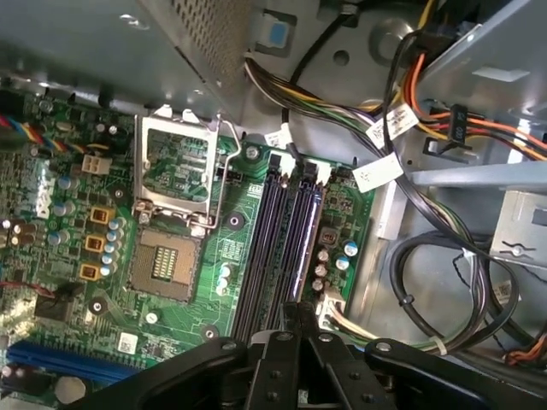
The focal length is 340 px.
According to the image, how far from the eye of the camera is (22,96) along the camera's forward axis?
8.19 inches

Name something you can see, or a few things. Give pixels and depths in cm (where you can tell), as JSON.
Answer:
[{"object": "ram", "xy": [297, 256]}, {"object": "open processor socket", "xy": [176, 200], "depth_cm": 20.2}]

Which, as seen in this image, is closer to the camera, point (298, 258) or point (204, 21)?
point (204, 21)

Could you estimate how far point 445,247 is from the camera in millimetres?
212

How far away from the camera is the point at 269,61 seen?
0.213 metres

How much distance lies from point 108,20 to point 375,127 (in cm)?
13.5

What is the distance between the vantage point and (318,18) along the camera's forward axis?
0.688 feet

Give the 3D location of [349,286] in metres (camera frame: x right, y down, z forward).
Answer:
(0.047, 0.049, 0.212)

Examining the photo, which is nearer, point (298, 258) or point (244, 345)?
point (244, 345)

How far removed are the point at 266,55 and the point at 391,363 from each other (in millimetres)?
186

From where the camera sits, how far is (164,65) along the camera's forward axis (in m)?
0.110

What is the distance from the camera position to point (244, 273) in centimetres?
20.7

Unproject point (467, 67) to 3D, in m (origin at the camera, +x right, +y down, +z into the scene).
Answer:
(0.085, -0.062, 0.146)

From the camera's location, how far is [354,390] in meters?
0.080

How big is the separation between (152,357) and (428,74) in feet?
0.759

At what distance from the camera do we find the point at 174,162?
210mm

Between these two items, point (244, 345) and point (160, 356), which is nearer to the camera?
point (244, 345)

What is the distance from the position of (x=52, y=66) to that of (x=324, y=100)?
14.6cm
